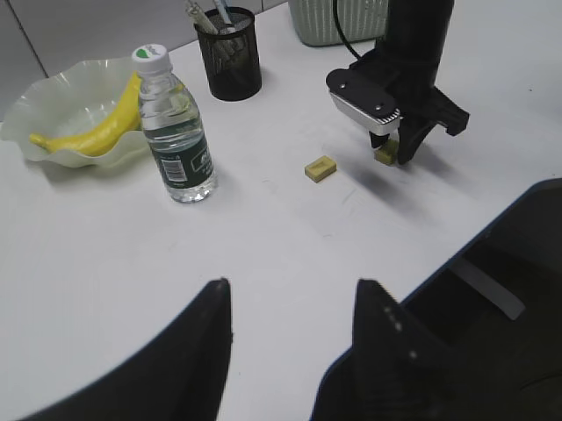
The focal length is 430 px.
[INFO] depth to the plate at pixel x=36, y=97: 58.0 cm.
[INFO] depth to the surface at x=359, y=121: 38.8 cm.
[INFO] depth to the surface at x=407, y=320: 9.4 cm.
